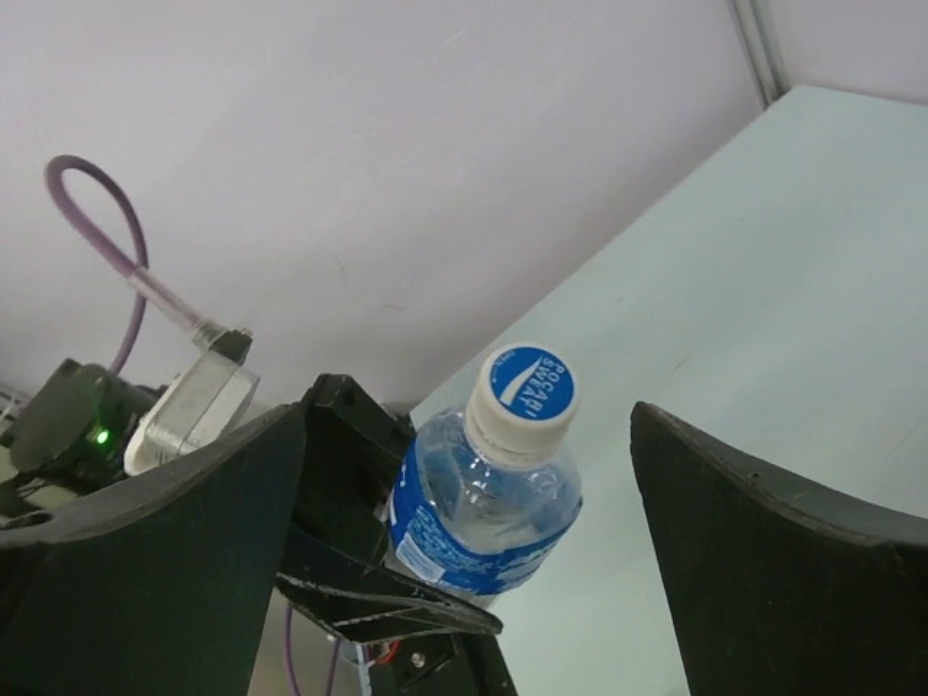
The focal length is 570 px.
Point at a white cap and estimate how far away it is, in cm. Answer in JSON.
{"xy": [519, 412], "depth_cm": 16.8}
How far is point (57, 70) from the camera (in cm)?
55.3
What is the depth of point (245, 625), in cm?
11.1
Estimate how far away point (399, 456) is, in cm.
29.1
